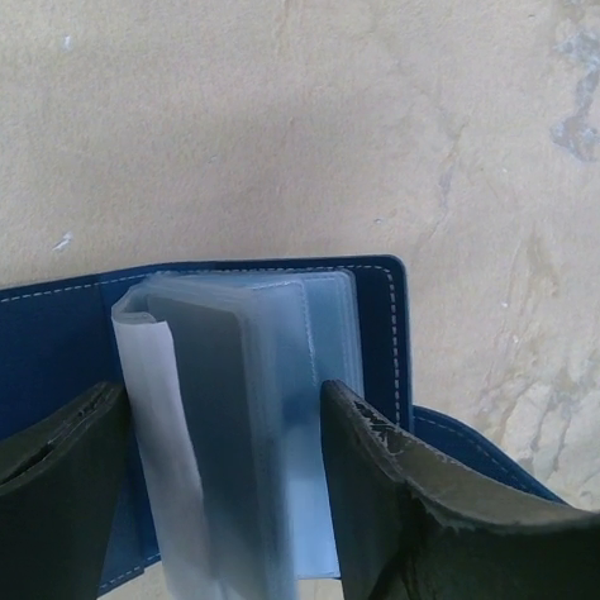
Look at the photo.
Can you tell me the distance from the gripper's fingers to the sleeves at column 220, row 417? About 16 mm
